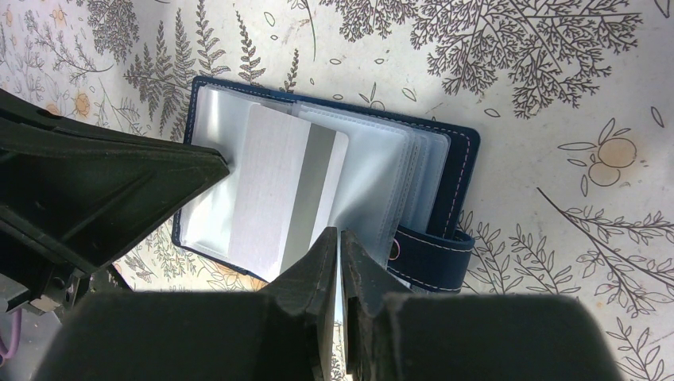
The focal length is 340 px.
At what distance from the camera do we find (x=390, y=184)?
5.38 inches

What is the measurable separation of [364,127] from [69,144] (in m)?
0.126

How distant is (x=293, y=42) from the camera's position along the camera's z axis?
16.2cm

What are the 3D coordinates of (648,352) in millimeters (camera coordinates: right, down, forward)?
(104, 53, 115)

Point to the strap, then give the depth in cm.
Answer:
(430, 254), 13.1 cm

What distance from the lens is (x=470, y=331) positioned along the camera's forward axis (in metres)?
0.031

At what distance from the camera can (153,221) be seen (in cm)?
17.5

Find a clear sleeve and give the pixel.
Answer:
[373,191]

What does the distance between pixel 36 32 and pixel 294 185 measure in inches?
11.42

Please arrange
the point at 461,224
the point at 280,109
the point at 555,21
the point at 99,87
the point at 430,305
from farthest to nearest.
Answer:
the point at 99,87 > the point at 280,109 > the point at 461,224 > the point at 555,21 > the point at 430,305

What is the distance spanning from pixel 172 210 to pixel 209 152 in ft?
0.118

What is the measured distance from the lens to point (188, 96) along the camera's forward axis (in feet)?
0.668

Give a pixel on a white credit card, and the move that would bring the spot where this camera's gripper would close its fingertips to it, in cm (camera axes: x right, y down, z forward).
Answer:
(279, 191), offset (-2.8, -2.0, 1.3)

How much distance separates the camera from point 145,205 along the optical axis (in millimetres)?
173

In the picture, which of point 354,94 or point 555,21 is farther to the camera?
point 354,94

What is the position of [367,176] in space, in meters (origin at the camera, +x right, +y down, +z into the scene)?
(0.011, -0.007, 0.141)

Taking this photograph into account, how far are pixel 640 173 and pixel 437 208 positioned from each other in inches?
2.54

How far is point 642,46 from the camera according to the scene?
103 millimetres

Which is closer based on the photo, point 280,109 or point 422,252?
point 422,252

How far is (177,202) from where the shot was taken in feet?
0.590
